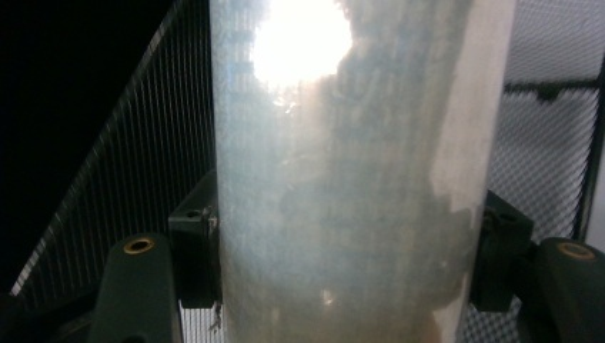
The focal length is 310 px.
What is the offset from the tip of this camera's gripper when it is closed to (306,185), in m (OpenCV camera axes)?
(-0.008, -0.006, -0.053)

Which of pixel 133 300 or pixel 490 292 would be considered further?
pixel 490 292

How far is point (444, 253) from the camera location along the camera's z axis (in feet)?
0.215

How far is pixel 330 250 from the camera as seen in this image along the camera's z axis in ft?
0.203

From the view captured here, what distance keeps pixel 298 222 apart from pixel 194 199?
34mm

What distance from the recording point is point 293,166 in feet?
0.195

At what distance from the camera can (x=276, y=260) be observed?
65 millimetres

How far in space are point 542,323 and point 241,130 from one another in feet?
0.252

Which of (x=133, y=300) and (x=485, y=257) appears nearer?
(x=133, y=300)

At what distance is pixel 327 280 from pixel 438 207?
0.088ft

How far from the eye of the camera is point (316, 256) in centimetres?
6.3

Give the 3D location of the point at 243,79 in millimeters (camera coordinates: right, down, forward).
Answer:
(-11, -18, 61)

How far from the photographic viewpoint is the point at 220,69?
6.6 centimetres

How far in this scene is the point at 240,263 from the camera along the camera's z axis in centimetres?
7.0

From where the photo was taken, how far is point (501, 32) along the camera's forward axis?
0.190 feet

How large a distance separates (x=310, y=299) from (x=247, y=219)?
0.021m

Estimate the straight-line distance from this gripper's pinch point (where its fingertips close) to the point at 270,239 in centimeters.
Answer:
5.0

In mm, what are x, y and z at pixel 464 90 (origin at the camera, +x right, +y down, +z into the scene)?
(31, -15, 58)

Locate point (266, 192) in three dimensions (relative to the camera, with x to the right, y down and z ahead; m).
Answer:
(-0.007, 0.004, 0.063)

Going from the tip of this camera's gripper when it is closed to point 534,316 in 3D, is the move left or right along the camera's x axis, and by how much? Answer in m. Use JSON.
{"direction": "right", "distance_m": 0.043}

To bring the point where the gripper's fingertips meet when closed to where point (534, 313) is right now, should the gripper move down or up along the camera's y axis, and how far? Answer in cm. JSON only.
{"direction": "down", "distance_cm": 2.4}

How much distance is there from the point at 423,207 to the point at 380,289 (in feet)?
0.062

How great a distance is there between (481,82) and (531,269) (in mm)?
45

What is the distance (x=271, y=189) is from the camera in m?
0.062

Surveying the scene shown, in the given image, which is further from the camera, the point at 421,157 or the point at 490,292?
the point at 490,292
